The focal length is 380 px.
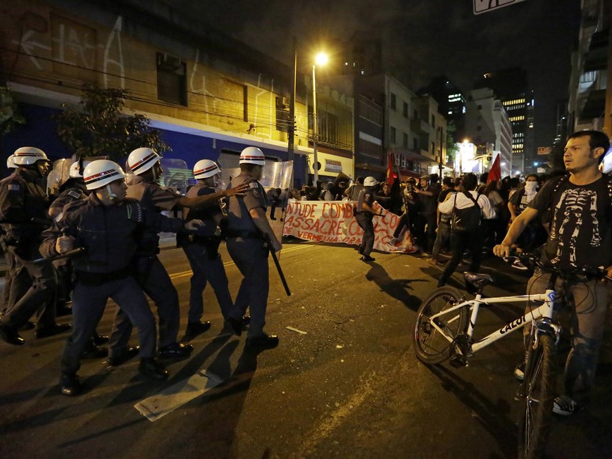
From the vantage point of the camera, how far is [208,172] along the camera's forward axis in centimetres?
450

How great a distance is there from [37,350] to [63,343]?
0.25m

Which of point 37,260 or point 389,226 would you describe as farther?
point 389,226

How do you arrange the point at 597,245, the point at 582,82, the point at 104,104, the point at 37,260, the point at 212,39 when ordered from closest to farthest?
the point at 597,245, the point at 37,260, the point at 104,104, the point at 212,39, the point at 582,82

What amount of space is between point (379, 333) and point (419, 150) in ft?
140

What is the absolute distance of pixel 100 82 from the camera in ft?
45.3

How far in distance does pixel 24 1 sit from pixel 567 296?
15774 millimetres

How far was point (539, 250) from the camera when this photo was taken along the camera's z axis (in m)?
3.18

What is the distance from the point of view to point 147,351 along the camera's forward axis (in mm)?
3355

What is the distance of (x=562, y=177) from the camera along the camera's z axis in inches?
112

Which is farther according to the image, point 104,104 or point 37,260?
point 104,104

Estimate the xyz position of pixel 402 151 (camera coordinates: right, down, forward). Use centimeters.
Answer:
(980, -797, 3803)

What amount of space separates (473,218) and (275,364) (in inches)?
160

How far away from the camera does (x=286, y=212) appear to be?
11389mm

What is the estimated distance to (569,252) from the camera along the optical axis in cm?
269

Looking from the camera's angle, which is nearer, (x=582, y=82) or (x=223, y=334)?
(x=223, y=334)

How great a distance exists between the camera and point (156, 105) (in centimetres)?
1573

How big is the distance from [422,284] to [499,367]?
2.84m

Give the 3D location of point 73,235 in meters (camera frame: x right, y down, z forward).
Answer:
(-1.80, 0.05, 2.96)

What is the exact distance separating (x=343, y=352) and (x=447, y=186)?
538 cm

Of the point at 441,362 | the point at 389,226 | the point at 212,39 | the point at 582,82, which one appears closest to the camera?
the point at 441,362

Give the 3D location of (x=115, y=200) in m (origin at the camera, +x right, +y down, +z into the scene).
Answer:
(-1.55, -0.23, 3.11)

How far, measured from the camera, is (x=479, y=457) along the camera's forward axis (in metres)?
2.39
